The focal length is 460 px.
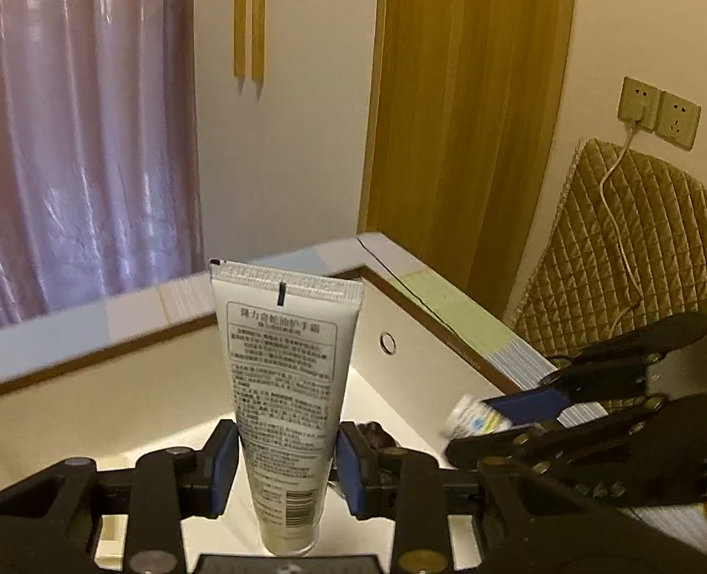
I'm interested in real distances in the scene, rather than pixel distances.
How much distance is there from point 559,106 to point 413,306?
756mm

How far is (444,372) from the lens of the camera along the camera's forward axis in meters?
0.35

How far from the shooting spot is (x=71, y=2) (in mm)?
867

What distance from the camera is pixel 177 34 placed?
1.08m

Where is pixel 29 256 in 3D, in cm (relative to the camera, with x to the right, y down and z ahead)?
(-98.4, -11.1, 116.1)

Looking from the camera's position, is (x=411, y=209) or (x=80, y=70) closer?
(x=411, y=209)

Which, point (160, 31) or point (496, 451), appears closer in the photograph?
point (496, 451)

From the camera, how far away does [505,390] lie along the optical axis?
30.0 centimetres

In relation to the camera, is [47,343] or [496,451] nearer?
[496,451]

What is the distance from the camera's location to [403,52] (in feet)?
1.92

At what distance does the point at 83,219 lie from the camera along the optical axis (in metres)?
1.21

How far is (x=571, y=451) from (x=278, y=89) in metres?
0.81

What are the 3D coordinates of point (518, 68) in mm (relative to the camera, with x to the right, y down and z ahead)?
(311, -396, 735)

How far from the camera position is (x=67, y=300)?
130.9 centimetres

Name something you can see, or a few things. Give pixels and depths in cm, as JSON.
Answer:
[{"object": "bottle", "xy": [473, 415], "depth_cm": 22.2}, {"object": "hand-cream tube", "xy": [287, 393], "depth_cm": 11.4}, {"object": "open white box", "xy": [112, 388], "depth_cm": 29.2}]

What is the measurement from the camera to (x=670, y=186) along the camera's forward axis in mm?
671

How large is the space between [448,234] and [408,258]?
0.687ft

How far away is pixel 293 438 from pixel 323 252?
0.53m
